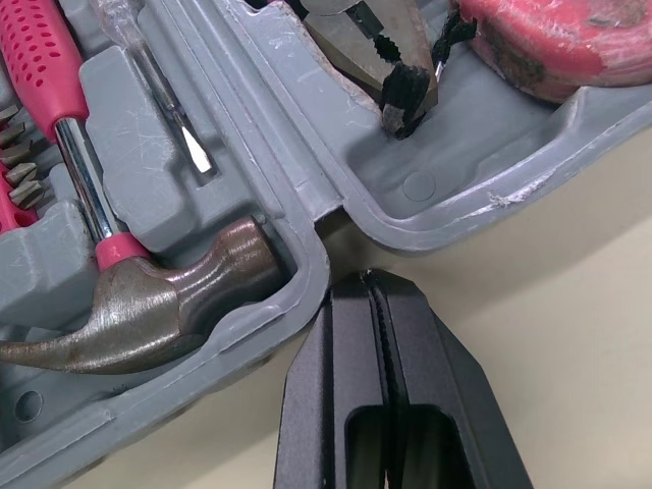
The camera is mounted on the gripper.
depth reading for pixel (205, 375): 87 mm
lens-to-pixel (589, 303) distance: 94 mm
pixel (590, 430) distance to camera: 87 mm
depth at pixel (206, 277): 96 mm
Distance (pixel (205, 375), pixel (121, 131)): 72 mm
